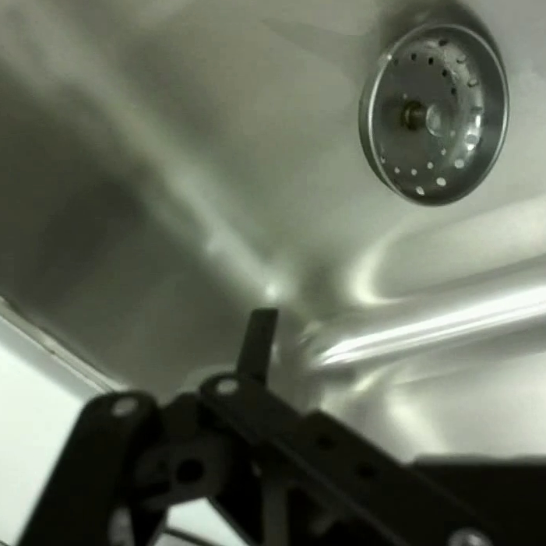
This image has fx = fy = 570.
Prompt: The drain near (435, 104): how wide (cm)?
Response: 7.3 centimeters

